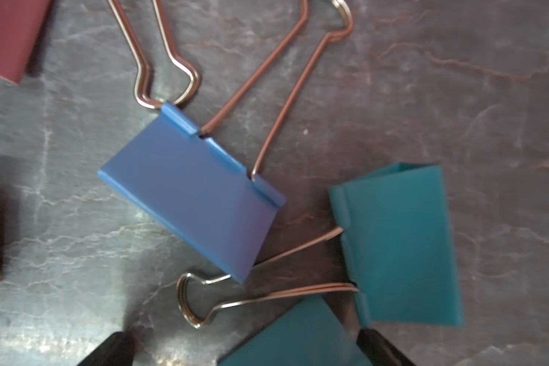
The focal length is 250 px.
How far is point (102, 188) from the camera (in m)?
0.09
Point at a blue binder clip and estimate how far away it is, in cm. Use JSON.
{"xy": [389, 206], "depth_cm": 8.1}
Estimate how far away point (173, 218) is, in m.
0.07
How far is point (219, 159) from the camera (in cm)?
8.4
